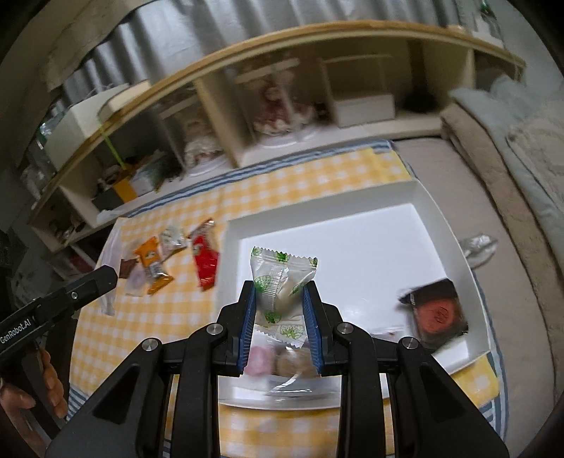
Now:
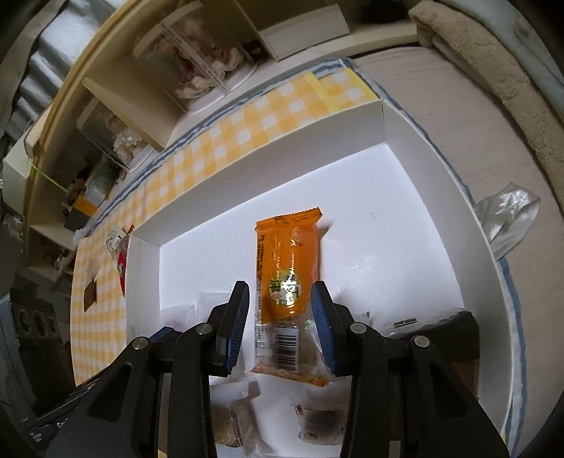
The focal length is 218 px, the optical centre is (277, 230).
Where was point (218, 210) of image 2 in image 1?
[305, 223]
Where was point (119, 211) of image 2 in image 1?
[183, 204]
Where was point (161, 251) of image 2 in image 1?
[241, 242]
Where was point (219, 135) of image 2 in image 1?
[302, 173]
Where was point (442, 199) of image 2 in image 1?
[439, 233]
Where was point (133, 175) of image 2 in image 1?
[198, 179]
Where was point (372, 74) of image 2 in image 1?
[407, 158]
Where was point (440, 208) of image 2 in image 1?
[438, 238]
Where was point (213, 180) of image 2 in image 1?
[316, 202]
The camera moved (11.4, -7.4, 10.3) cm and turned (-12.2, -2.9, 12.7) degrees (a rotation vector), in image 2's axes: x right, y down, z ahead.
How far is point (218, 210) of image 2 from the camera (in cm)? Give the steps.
Match in image 1: (305, 223)
Lens distortion: small
Corrected for the turn = (305, 223) rotated by (12.2, 2.9, -12.7) degrees = (310, 168)
Parallax in x = 310 - 218 = 92 px
Pixels from centre = 310 - 277 = 33 px
Depth = (focal length * move right - pixels from centre * move ahead) / parallax = (218 * 11.4 - 33 * 10.3) / 92 = (2485.2 - 339.9) / 92 = 2145.3 / 92 = 23.3 cm
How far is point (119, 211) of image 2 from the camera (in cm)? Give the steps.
Match in image 1: (183, 204)
Lens distortion: too large to triangulate
Depth by eye: about 37.2 cm
